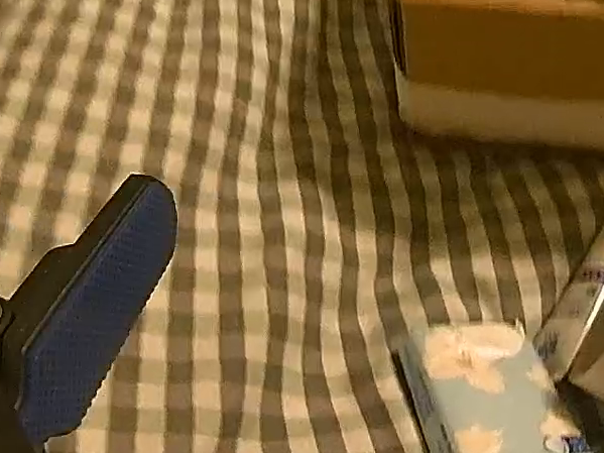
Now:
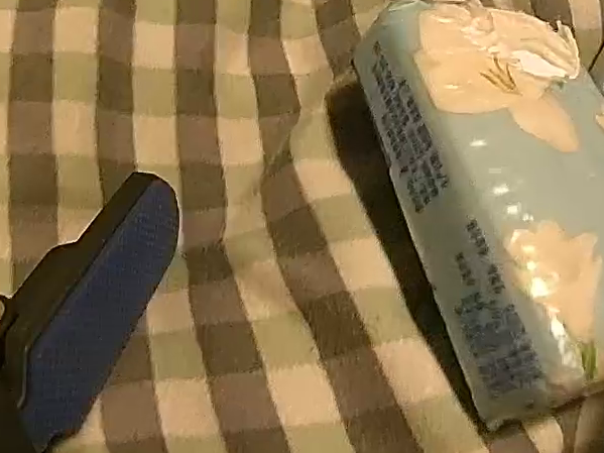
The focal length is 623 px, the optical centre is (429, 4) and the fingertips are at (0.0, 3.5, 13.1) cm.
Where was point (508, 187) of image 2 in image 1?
[459, 412]
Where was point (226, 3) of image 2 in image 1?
[327, 293]
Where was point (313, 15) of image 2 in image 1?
[375, 302]
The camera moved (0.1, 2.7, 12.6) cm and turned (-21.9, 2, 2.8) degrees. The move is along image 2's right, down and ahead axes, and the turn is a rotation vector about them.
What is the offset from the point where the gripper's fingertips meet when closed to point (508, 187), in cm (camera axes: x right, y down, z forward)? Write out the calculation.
In image 1: (459, 412)
Lens distortion: too large to triangulate
Depth by eye ≈ 8.9 cm
Right of the camera = (x − centre x) × depth / focal length = (508 − 429) × 8.9 / 623 = 1.1 cm
Down from the camera = (y − centre y) × depth / focal length = (187 − 4) × 8.9 / 623 = 2.6 cm
Offset = (right, down, depth) − fingertips = (1.1, 2.6, 8.9) − (0.0, 3.5, 13.1) = (1.1, -0.9, -4.2) cm
Between the fingers? no
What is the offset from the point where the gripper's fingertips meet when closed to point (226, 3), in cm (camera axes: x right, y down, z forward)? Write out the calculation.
In image 1: (327, 293)
Lens distortion: significant, but it mostly cancels in the depth
Corrected for the turn = (327, 293) rotated by (21.9, -2, -2.8) degrees = (322, 42)
Parallax in x = 322 − 226 = 96 px
Pixels from centre = 322 − 429 = -107 px
Depth = (focal length × move right − pixels from centre × move ahead) / parallax = (623 × 0.1 − (-107) × 12.6) / 96 = (62.3 − (-1348.2)) / 96 = 1410.5 / 96 = 14.7 cm
Right of the camera ≈ -5.0 cm
Down from the camera ≈ 0.0 cm
Offset = (right, down, depth) − fingertips = (-5.0, 0.0, 14.7) − (0.0, 3.5, 13.1) = (-5.0, -3.5, 1.6) cm
Between the fingers? no
